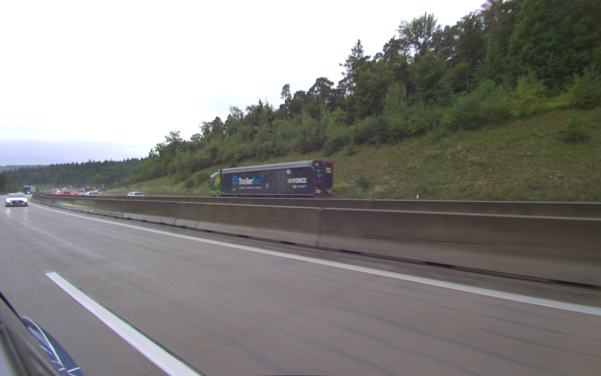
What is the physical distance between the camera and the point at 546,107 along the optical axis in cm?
3164

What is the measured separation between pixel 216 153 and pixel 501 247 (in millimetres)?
68089

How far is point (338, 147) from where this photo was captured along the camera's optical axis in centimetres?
4648

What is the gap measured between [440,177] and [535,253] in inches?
1036

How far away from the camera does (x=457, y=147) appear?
32481mm

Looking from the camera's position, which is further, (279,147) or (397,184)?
(279,147)

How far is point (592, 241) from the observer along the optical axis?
4728mm

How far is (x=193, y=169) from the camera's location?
245ft

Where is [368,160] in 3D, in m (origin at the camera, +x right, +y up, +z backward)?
(9.06, 3.23, -38.93)

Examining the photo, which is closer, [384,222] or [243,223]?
[384,222]

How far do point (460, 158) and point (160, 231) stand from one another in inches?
1140

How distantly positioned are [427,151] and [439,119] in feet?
19.9

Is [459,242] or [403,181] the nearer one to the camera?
[459,242]

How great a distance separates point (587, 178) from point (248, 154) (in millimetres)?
49069

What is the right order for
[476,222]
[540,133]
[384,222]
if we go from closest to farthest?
[476,222] < [384,222] < [540,133]

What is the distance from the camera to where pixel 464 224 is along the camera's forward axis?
5849mm

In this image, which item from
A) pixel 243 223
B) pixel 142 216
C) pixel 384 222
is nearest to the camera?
pixel 384 222

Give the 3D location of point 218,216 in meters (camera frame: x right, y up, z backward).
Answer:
(-2.76, -1.01, -11.18)

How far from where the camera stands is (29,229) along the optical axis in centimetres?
1308

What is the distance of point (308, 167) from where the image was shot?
26.3 m

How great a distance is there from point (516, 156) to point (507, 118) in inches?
315

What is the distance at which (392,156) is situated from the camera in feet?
121

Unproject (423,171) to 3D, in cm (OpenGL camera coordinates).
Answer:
(1297, 152, -3171)
